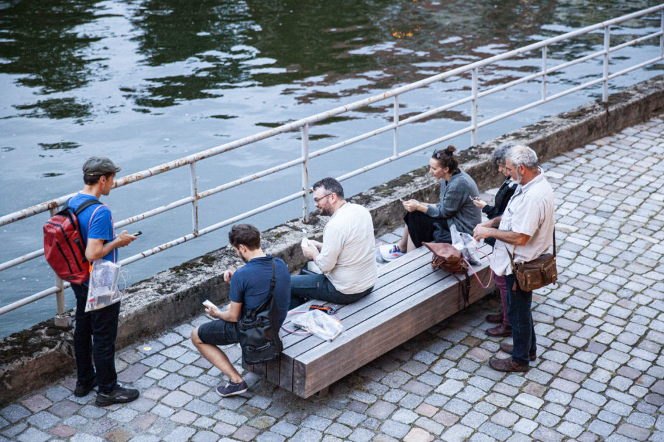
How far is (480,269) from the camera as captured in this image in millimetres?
6620

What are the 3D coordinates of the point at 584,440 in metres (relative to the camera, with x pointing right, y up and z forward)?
(1.73, -1.51, 5.13)

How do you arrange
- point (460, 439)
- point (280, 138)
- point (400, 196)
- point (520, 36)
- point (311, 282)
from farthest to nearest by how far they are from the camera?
point (520, 36)
point (280, 138)
point (400, 196)
point (311, 282)
point (460, 439)

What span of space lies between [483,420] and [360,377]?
3.49 feet

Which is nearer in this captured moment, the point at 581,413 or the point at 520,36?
the point at 581,413

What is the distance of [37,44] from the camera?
74.6ft

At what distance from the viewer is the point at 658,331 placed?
6388mm

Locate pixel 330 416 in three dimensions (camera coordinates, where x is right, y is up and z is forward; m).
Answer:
(-0.01, -1.44, 5.49)

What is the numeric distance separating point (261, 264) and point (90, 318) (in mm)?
1373

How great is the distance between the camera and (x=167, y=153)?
48.1 ft

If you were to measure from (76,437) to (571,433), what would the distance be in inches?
137

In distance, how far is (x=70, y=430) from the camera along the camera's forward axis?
535 cm

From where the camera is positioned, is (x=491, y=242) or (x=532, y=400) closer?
(x=532, y=400)

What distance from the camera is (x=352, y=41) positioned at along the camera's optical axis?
2275 centimetres

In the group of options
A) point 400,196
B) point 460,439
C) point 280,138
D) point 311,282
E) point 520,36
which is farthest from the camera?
point 520,36

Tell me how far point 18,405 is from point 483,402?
3.50m

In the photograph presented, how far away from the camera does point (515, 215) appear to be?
557cm

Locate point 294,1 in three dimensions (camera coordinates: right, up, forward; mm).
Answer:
(-1408, 8309, 28215)

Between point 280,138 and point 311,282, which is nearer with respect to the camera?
point 311,282

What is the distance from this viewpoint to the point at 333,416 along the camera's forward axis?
18.0 feet

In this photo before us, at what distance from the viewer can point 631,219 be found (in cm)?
843

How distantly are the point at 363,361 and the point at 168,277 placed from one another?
216cm

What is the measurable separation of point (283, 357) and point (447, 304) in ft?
5.46
